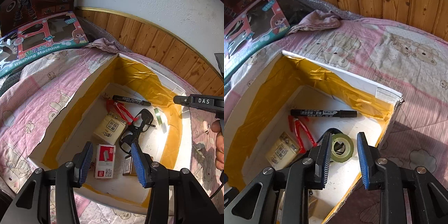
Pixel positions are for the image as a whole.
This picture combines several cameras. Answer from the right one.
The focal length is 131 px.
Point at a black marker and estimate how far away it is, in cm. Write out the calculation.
Pixel: (324, 112)
Endpoints: (290, 113), (357, 114)
Apparent span = √((357 − 290)² + (114 − 113)²) = 67 px
Real span ≈ 13.7 cm
Distance = focal length × real span ÷ apparent span = 131 × 13.7 ÷ 67 = 26.8 cm
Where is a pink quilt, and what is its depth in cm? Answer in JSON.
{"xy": [418, 72], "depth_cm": 29.0}
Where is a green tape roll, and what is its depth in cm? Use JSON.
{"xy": [342, 148], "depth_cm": 21.3}
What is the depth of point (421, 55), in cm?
31.4
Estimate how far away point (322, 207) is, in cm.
18.8
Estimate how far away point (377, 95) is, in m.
0.17
